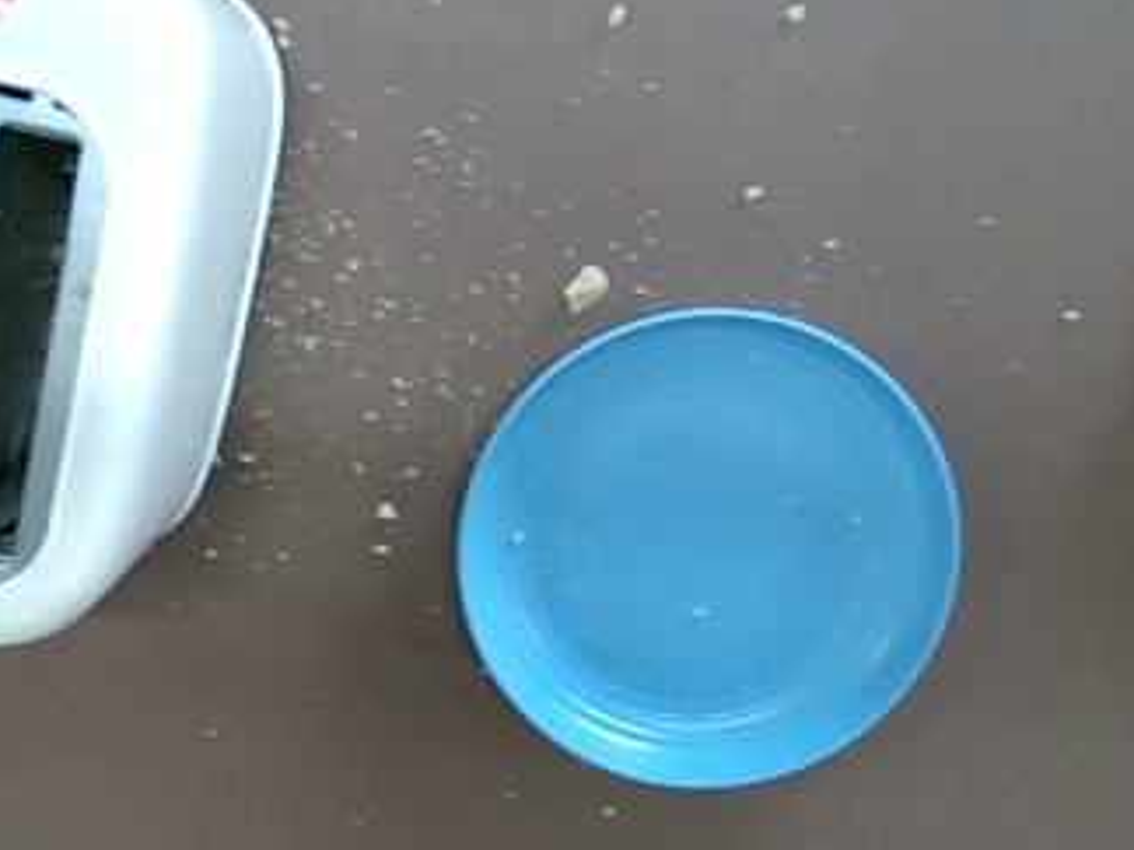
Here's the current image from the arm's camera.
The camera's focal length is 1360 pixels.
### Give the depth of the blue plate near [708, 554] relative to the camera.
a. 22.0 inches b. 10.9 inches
a

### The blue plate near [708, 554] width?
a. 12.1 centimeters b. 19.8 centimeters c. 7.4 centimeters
b

